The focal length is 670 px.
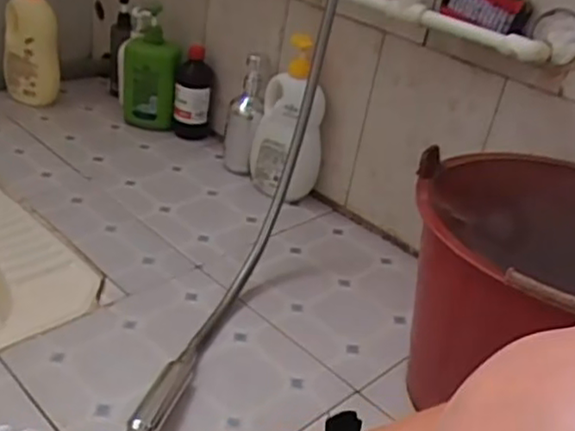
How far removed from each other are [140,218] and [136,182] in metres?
0.09

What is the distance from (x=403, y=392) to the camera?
0.80 meters

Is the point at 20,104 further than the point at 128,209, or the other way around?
the point at 20,104

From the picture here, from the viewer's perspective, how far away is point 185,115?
49.58 inches

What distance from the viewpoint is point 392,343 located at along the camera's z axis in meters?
0.89

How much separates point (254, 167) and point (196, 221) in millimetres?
159

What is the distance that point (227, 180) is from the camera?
1163 millimetres

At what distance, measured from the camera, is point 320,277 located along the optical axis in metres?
0.99

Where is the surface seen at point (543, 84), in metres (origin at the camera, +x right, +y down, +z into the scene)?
(0.314, -0.162, 0.845)

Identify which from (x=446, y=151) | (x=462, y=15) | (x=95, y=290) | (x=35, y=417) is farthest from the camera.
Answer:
(x=446, y=151)

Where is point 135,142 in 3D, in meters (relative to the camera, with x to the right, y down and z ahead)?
(-0.279, -0.134, 1.227)

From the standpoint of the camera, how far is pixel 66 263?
0.93 metres

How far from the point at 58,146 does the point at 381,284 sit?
61.6 cm

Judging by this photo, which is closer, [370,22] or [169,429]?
[169,429]

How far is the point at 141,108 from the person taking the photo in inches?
49.68

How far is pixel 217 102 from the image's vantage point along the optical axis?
4.206 ft

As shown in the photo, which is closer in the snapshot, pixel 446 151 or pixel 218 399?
pixel 218 399

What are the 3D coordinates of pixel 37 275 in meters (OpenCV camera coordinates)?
(-0.336, 0.081, 0.890)

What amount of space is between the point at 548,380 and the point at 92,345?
671 millimetres

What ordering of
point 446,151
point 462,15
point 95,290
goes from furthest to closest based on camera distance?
point 446,151 → point 95,290 → point 462,15

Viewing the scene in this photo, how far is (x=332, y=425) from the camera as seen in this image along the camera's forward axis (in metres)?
0.37

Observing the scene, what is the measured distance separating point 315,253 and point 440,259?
31.7 cm

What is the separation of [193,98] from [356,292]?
1.639ft
